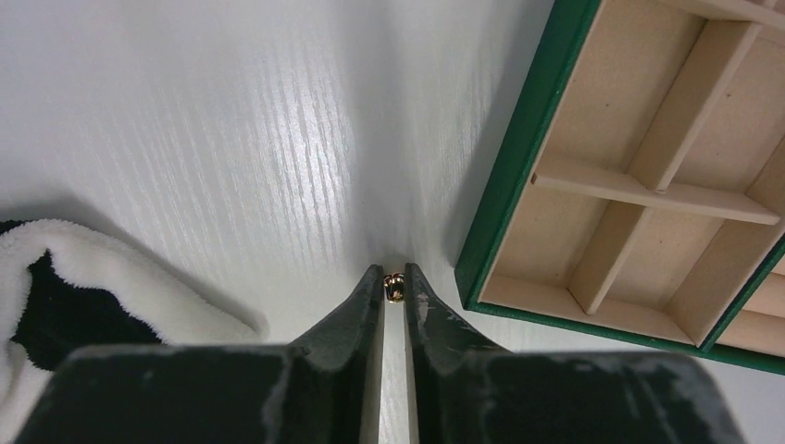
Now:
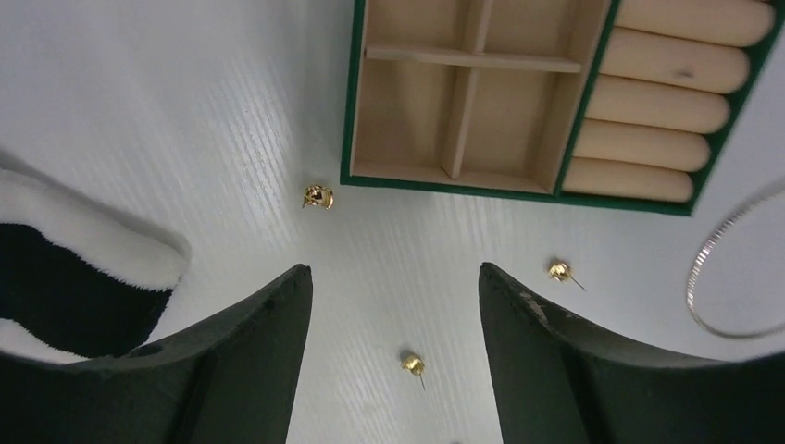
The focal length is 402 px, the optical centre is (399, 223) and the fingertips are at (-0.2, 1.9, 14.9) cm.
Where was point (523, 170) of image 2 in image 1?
[662, 303]
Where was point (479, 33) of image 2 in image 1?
[667, 171]
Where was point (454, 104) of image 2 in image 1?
[605, 230]
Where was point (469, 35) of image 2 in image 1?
[644, 161]
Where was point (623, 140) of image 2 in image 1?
out of view
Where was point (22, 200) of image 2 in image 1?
[106, 266]
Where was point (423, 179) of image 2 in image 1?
[555, 314]
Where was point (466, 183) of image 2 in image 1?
[603, 323]
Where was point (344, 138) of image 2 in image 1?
[482, 262]
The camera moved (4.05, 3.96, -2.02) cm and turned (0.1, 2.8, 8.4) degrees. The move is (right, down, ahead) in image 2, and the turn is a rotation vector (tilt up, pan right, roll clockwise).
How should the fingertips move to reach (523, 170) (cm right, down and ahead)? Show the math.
Match in image 1: (662, 303)
Lens distortion: small
With the camera's turn undone = (662, 303) rotated by (-0.1, -2.8, -8.4) degrees = (643, 265)
Disparity in x = 643 - 523 = 120 px
Pixels from centre = 643 - 399 = 244 px
Depth = (focal length × move right - pixels from centre × move ahead) / disparity = (402 × 4.05 - 244 × (-2.02)) / 120 = (1628.1 - (-492.88)) / 120 = 2120.98 / 120 = 17.7 cm
Right of the camera = (x - centre x) × depth / focal length = (523 - 399) × 17.7 / 402 = 5.5 cm
Down from the camera = (y - centre y) × depth / focal length = (170 - 223) × 17.7 / 402 = -2.3 cm
From the fingertips = (right, down, depth) - fingertips = (5.5, -2.3, 17.7) - (-0.2, 1.9, 14.9) = (5.7, -4.2, 2.8) cm
Would closing now pinch that exact spot? no
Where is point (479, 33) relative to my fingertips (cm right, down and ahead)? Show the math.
Match in image 1: (667, 171)
Lens distortion: small
With the camera's turn undone = (667, 171) rotated by (-0.1, -2.8, -8.4) degrees = (630, 137)
Disparity in x = 630 - 479 = 151 px
Pixels from centre = 630 - 399 = 231 px
Depth = (focal length × move right - pixels from centre × move ahead) / disparity = (402 × 4.05 - 231 × (-2.02)) / 151 = (1628.1 - (-466.62)) / 151 = 2094.72 / 151 = 13.9 cm
Right of the camera = (x - centre x) × depth / focal length = (479 - 399) × 13.9 / 402 = 2.8 cm
Down from the camera = (y - centre y) × depth / focal length = (33 - 223) × 13.9 / 402 = -6.6 cm
From the fingertips = (right, down, depth) - fingertips = (2.8, -6.6, 13.9) - (-0.2, 1.9, 14.9) = (3.0, -8.5, -1.0) cm
Would closing now pinch that exact spot? no
